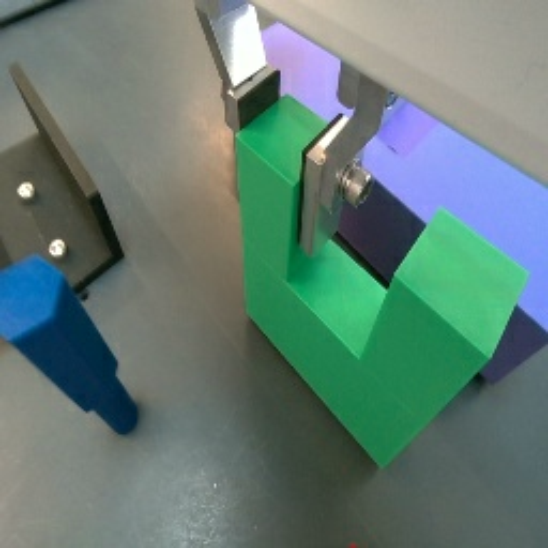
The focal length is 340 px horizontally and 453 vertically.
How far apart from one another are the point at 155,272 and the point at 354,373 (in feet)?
0.451

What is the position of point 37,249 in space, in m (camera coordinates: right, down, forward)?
(-0.151, -0.012, 0.217)

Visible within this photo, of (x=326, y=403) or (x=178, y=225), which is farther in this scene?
(x=178, y=225)

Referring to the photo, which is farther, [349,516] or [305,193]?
[349,516]

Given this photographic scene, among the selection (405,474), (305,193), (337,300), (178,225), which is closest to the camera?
(305,193)

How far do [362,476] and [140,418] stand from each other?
12.2cm

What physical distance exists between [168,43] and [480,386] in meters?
0.346

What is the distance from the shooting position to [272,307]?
181 mm

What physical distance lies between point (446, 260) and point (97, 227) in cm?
21.2

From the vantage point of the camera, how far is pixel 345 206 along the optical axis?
22.0 centimetres

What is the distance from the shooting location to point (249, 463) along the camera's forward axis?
0.175 m

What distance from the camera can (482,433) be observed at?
18.7 cm

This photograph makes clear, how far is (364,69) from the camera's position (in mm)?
75

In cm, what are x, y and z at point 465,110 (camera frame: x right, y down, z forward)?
(3.8, -2.4, 6.3)

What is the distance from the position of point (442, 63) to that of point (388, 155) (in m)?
0.143

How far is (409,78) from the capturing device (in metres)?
0.069

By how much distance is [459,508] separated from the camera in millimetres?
170

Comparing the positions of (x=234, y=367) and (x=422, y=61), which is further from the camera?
(x=234, y=367)

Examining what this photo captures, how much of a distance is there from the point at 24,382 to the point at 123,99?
0.636ft

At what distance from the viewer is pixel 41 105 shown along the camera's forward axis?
0.694ft

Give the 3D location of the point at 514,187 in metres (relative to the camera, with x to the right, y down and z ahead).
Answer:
(0.143, -0.038, 0.192)

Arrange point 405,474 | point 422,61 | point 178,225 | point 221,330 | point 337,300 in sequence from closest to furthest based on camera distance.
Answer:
point 422,61 < point 337,300 < point 405,474 < point 221,330 < point 178,225

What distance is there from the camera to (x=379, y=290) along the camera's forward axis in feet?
0.519
